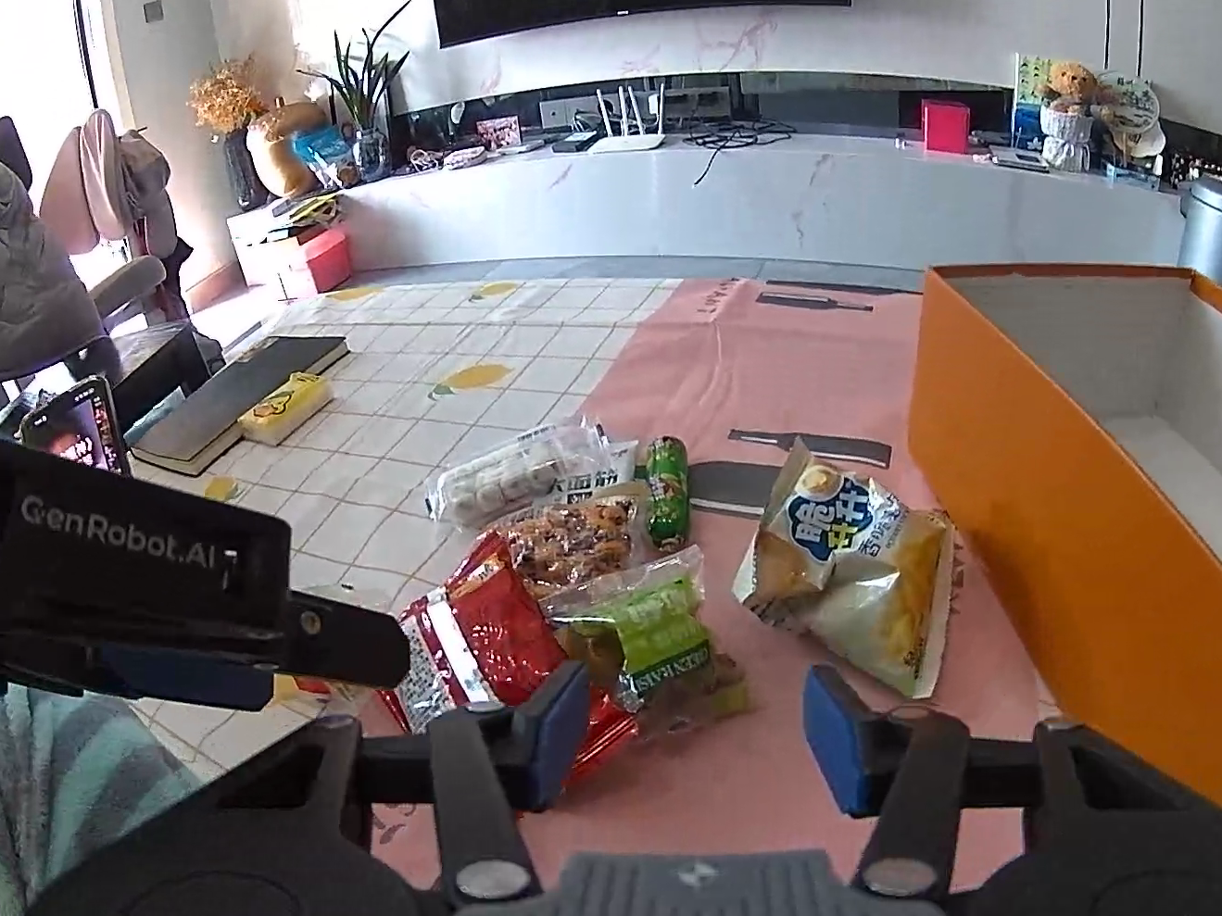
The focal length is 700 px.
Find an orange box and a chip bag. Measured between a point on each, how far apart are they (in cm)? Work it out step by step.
Orange box: at (1102, 520), depth ≈ 22.2 cm
Chip bag: at (845, 565), depth ≈ 28.6 cm
Offset in the image plane ≈ 8.7 cm
Depth offset = 28.6 − 22.2 = 6.4 cm
Straight-line distance = √(offset in the image plane² + depth offset²) = √(8.7² + 6.4²) = 10.8 cm
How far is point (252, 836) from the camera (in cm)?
5.5
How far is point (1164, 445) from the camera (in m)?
0.394
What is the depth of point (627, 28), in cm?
158.8
